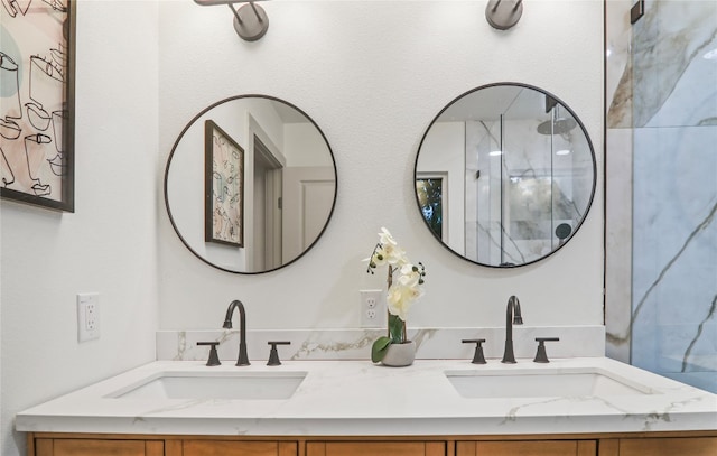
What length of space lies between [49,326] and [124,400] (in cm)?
25

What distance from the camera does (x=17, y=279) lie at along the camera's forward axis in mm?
959

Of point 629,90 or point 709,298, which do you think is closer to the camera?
point 709,298

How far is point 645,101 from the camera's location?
4.84 feet

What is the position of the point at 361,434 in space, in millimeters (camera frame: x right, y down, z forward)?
(6, 455, 963)

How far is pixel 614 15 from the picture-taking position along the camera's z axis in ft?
5.16

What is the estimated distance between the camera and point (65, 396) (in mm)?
1087

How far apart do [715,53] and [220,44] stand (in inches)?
62.0

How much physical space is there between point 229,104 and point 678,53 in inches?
58.6

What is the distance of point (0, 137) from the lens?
0.91 m

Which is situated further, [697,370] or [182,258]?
[182,258]

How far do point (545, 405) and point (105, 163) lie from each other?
135cm

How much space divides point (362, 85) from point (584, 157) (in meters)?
0.84

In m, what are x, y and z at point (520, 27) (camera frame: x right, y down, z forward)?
(0.59, -0.73, 1.58)

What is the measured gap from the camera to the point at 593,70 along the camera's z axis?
158 centimetres

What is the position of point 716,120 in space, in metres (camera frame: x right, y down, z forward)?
(1.03, -0.31, 1.25)

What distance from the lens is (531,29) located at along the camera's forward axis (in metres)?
1.58

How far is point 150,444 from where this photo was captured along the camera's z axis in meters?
0.98

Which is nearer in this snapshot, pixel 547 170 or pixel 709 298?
pixel 709 298

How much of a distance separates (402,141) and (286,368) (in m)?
0.88

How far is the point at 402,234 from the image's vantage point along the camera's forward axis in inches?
61.7
